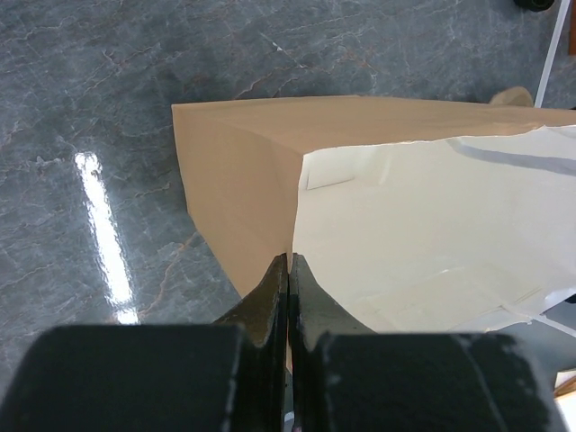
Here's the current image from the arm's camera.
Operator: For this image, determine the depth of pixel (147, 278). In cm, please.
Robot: 36.9 cm
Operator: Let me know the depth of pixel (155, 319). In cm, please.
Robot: 38.1 cm
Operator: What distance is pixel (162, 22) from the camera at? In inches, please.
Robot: 13.0 in
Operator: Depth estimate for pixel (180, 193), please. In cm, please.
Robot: 36.7 cm
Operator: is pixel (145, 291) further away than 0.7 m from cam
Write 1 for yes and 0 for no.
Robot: 0
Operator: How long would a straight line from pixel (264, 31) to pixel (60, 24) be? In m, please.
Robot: 0.186 m
